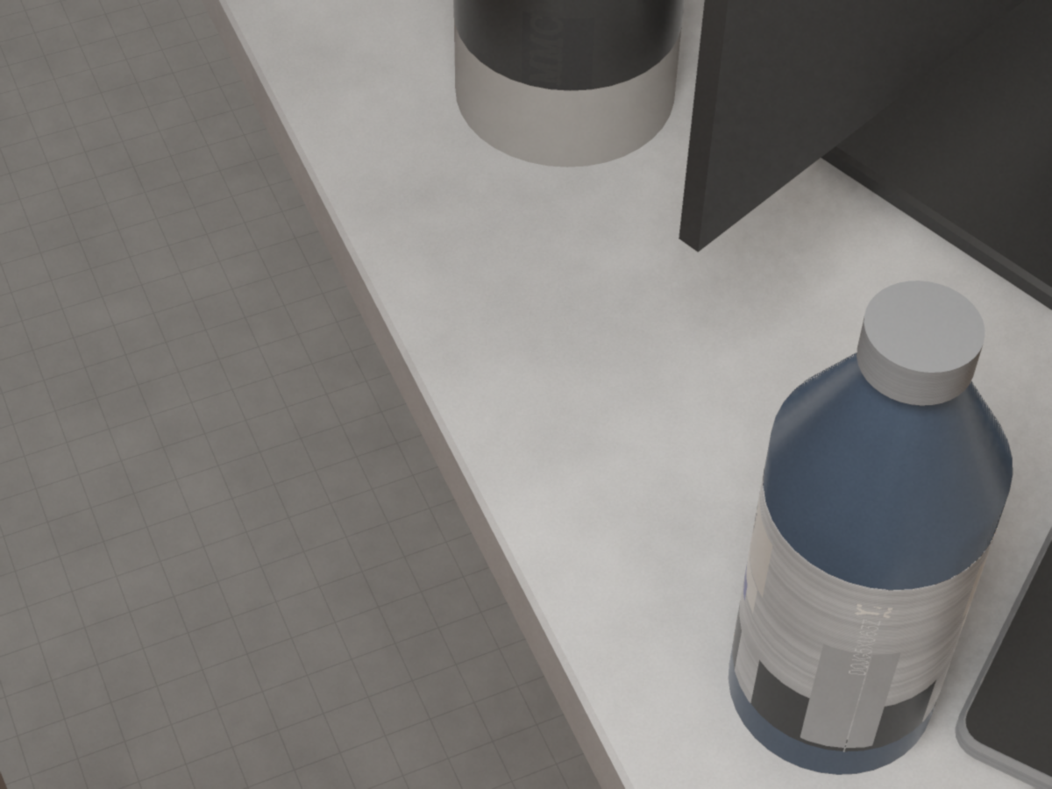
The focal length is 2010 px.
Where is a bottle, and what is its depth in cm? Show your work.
Position in the image: (870, 538)
Endpoints: (760, 489), (984, 563)
Apparent size = √((984 − 760)² + (563 − 489)²) = 236 px
Real size ≈ 6.3 cm
Distance from the camera = focal length × real size ÷ apparent size = 2010 × 6.3 ÷ 236 = 53.7 cm
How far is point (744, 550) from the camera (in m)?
0.67
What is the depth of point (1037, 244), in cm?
74.1
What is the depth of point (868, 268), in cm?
74.6
